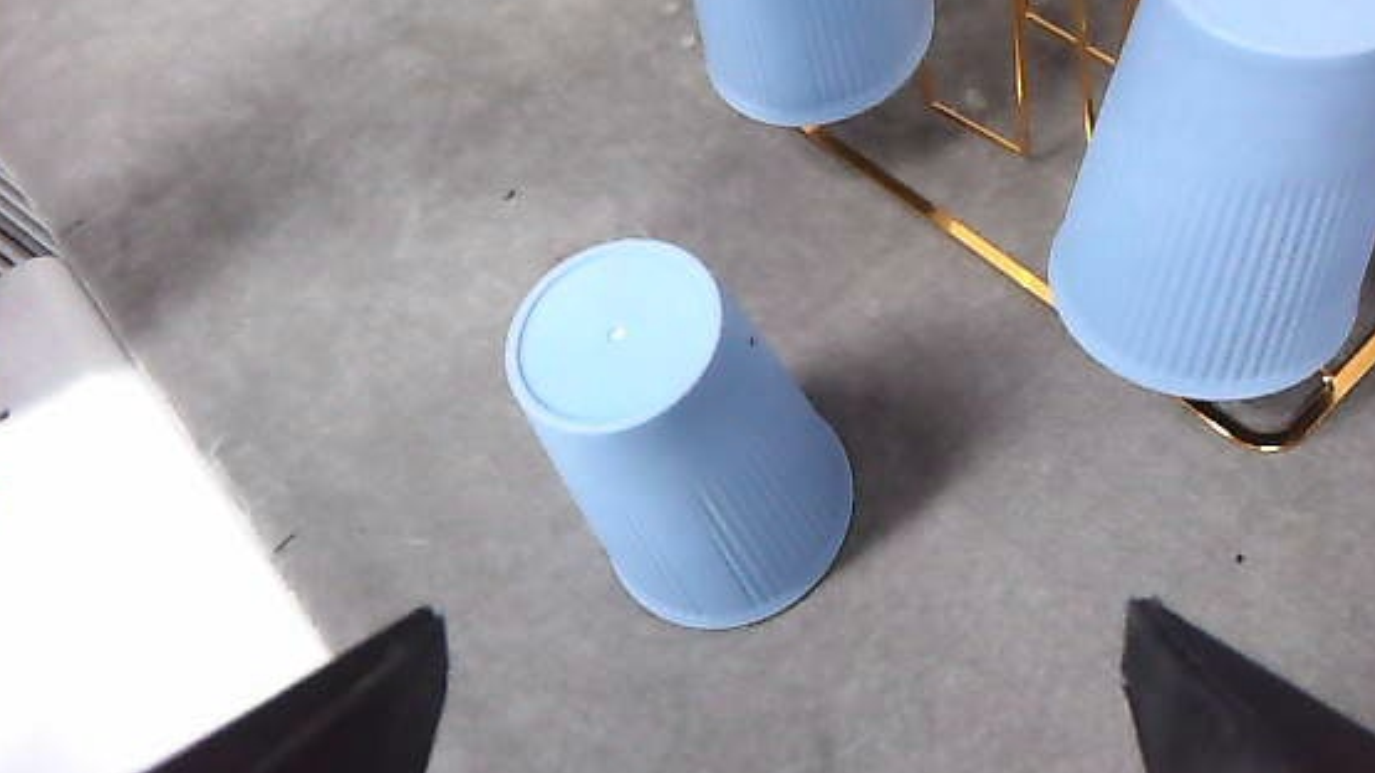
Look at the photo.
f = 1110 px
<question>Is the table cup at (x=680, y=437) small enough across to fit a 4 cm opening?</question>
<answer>nope</answer>
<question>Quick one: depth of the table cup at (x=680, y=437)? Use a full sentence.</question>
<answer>Relative to the camera, the table cup at (x=680, y=437) sits at a depth of 26.3 cm.</answer>
